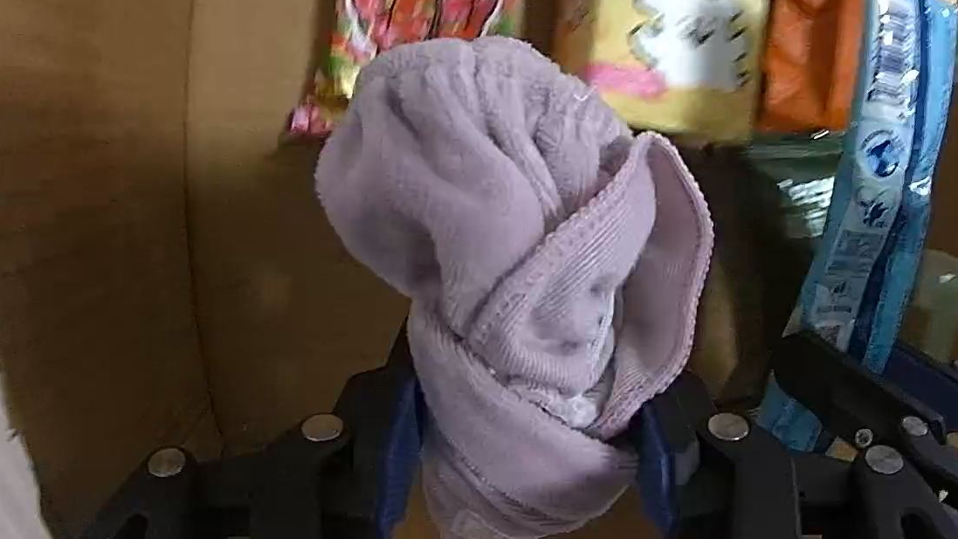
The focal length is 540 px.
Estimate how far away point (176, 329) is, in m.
0.163
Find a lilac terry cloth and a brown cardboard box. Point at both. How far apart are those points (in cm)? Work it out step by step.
Lilac terry cloth: at (547, 243), depth: about 7.6 cm
Brown cardboard box: at (168, 286), depth: about 15.8 cm
Difference in the image plane: about 12.9 cm
Depth difference = 15.8 - 7.6 = 8.2 cm
Straight-line distance = sqrt(difference in the image plane^2 + depth difference^2) = sqrt(12.9^2 + 8.2^2) = 15.3 cm
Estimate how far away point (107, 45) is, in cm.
11.5
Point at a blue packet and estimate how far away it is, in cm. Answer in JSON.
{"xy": [857, 290], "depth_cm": 11.1}
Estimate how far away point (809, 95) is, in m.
0.168
